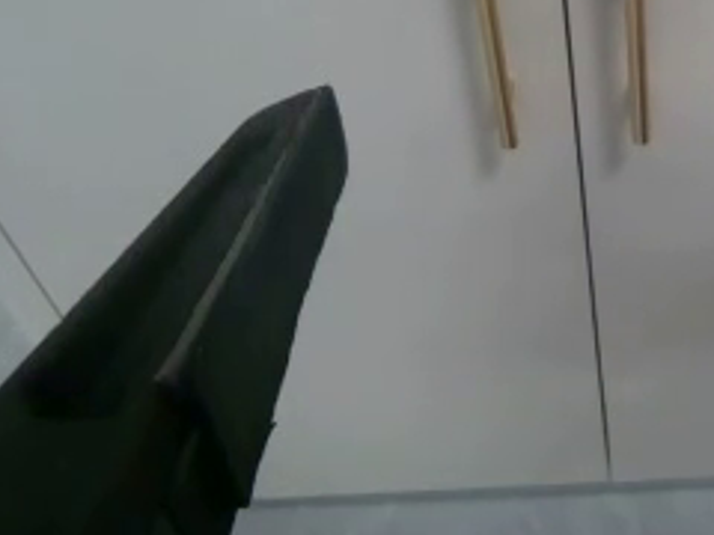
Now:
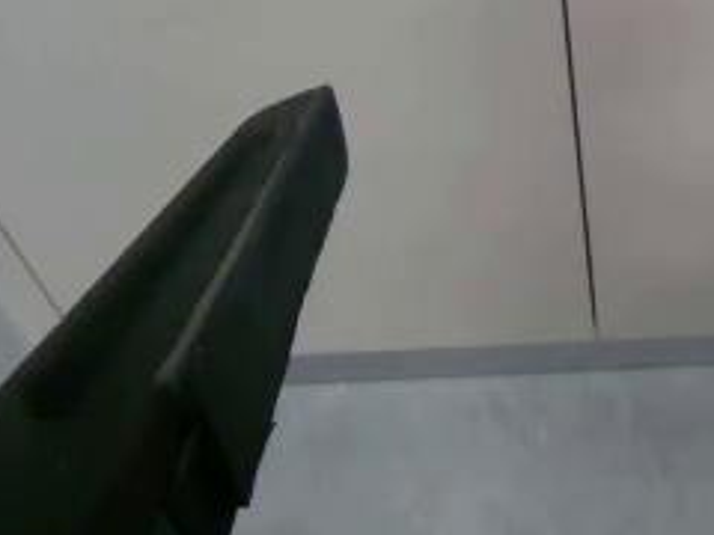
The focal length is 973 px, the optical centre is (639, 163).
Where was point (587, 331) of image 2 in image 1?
[602, 474]
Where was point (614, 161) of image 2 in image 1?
[626, 360]
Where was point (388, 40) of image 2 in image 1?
[447, 285]
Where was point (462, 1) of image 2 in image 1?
[507, 260]
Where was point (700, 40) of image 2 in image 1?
[697, 280]
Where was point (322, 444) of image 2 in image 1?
out of view
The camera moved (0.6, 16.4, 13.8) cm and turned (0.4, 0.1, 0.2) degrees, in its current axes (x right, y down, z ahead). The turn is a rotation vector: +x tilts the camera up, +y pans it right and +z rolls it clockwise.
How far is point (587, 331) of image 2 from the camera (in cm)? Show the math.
Match in image 1: (602, 474)
Lens distortion: small
With the camera's turn undone = (602, 474) rotated by (-0.4, -0.1, -0.2) degrees = (601, 482)
Parallax in y = 482 - 331 = 151 px
Pixels from centre = 482 - 163 = 319 px
Depth = (focal length × move down - pixels from centre × move ahead) / parallax = (973 × 16.4 - 319 × 13.8) / 151 = (15957.2 - 4402.2) / 151 = 11555 / 151 = 76.5 cm
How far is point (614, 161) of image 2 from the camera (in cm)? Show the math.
Match in image 1: (626, 360)
Lens distortion: small
With the camera's turn undone = (626, 360) rotated by (-0.4, -0.1, -0.2) degrees = (625, 367)
Parallax in y = 367 - 161 = 206 px
Pixels from centre = 367 - 163 = 204 px
Depth = (focal length × move down - pixels from centre × move ahead) / parallax = (973 × 16.4 - 204 × 13.8) / 206 = (15957.2 - 2815.2) / 206 = 13142 / 206 = 63.8 cm
